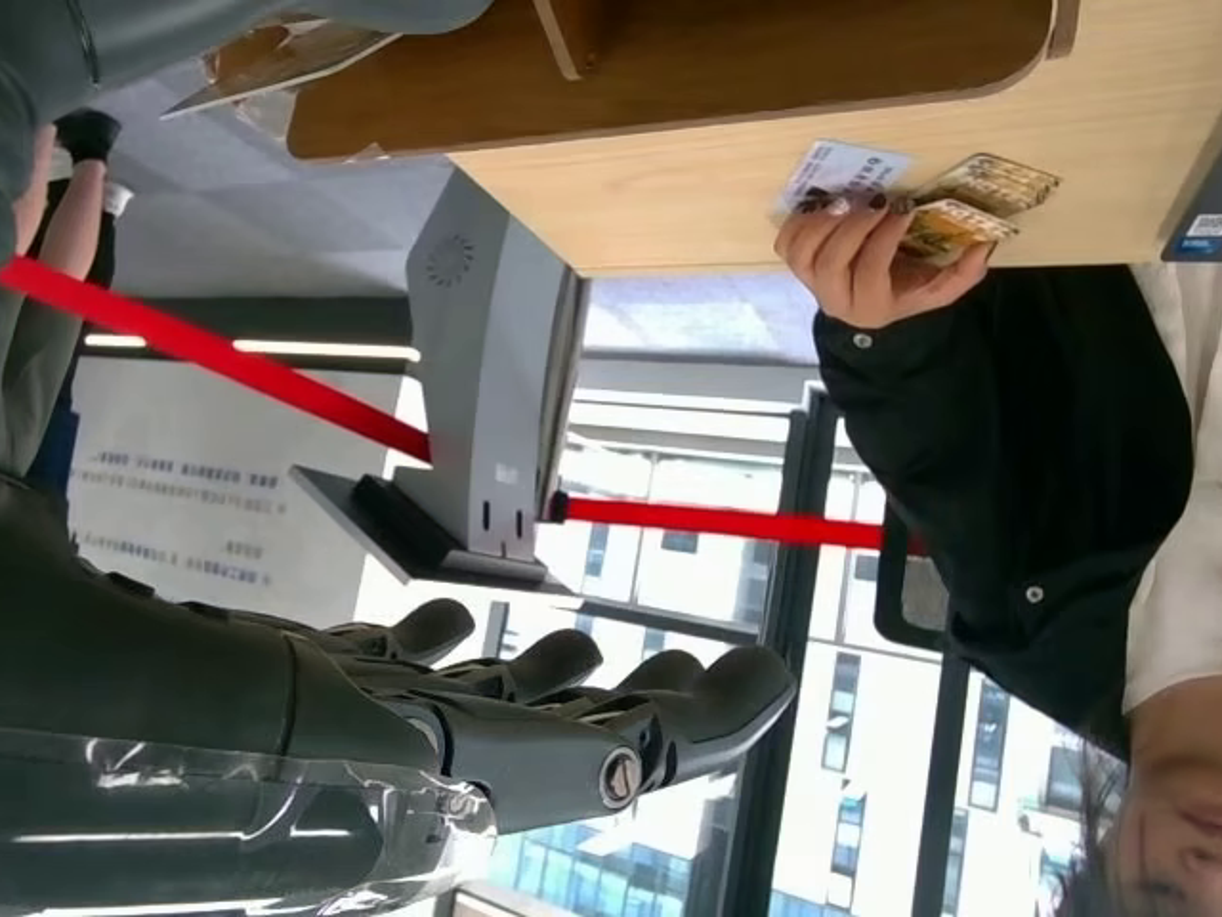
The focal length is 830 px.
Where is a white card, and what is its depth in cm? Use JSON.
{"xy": [844, 170], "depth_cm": 46.7}
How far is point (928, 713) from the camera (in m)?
3.495
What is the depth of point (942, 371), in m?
0.666
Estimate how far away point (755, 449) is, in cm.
417.3
